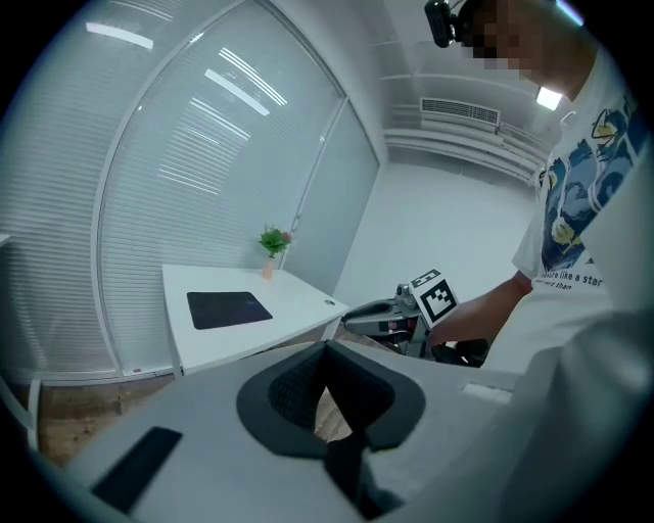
Prompt: is the surface at 415,273 further away than 4.8 feet from cam
(yes/no)
Response: yes

Prompt: is the surface at 267,125 further away than 1 foot from cam
(yes/no)
Response: yes

Prompt: is the surface at 321,256 further away than 3 feet from cam
(yes/no)
Response: yes

Prompt: is the surface at 382,191 further away than 10 feet from cam
(yes/no)
Response: no

Prompt: is the surface at 308,184 further away than 1.9 feet from cam
(yes/no)
Response: yes

